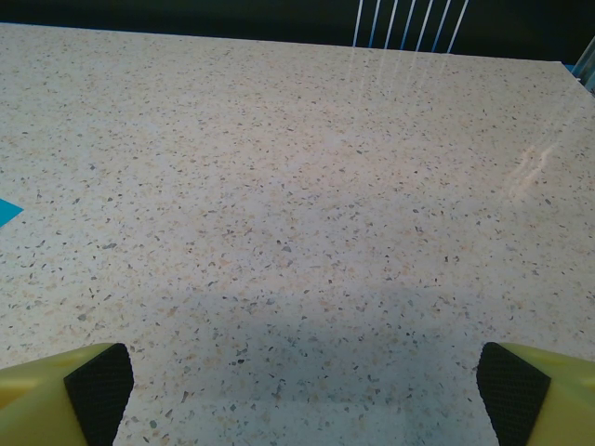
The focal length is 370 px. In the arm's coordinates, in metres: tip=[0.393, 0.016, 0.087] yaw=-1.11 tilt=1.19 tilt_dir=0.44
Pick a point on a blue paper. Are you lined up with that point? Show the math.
Blue paper: pixel (9, 211)
Going straight down, the gripper lands at: (291, 434)
Error right in the picture ≈ -0.173 m
Error up in the picture ≈ 0.116 m
Picture right, in the arm's axes = (cos(yaw), sin(yaw)) = (cos(-1.11), sin(-1.11)) = (0.445, -0.896)
Picture up, in the arm's axes = (-sin(yaw), cos(yaw)) = (0.896, 0.445)
Move = error right * picture right + error up * picture up = -0.173 * (0.445, -0.896) + 0.116 * (0.896, 0.445) = (0.027, 0.207) m
Target = tip + move = (0.393, 0.016) + (0.027, 0.207) = (0.420, 0.223) m
Distance to move = sqrt(0.027^2 + 0.207^2) = 0.209 m
Lined up (within 0.02 m)? 0.209 >= 0.02, so no
